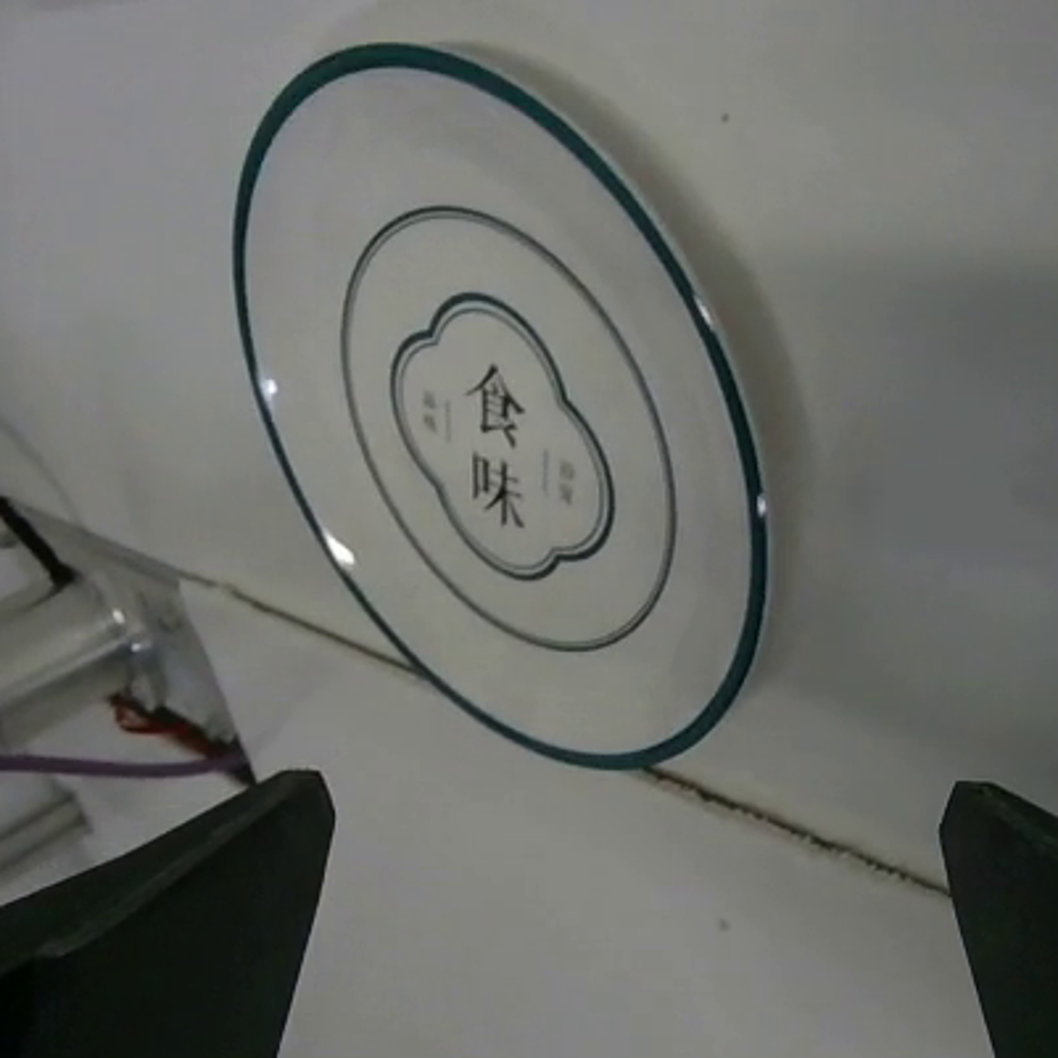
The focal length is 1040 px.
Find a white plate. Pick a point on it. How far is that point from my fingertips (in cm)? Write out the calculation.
Where the fingertips would meet: pixel (630, 797), depth ~ 14.9 cm
White plate: pixel (492, 375), depth ~ 25.4 cm
Forward = object depth - fingertip depth = 25.4 - 14.9 = 10.5 cm
Right of the fingertips ~ -3.6 cm
Down from the fingertips ~ -8.8 cm
Distance = sqrt(forward**2 + right**2 + down**2) = sqrt(10.5**2 + (-3.6)**2 + (-8.8)**2) = 14.2 cm
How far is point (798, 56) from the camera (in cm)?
17.0
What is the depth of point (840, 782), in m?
0.248
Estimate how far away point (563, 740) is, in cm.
29.8
